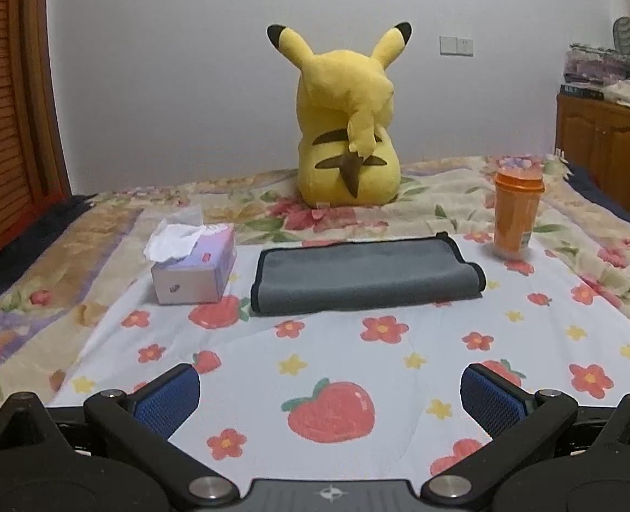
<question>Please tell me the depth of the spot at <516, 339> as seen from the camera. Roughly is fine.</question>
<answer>42 cm.</answer>
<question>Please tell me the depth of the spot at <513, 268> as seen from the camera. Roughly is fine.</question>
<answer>58 cm.</answer>
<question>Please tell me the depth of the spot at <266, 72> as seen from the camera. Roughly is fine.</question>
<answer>173 cm.</answer>
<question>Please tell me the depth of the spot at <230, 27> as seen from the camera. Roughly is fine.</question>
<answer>163 cm.</answer>
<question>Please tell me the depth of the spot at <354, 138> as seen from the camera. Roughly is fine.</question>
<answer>83 cm.</answer>
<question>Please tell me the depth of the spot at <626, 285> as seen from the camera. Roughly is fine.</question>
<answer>52 cm.</answer>
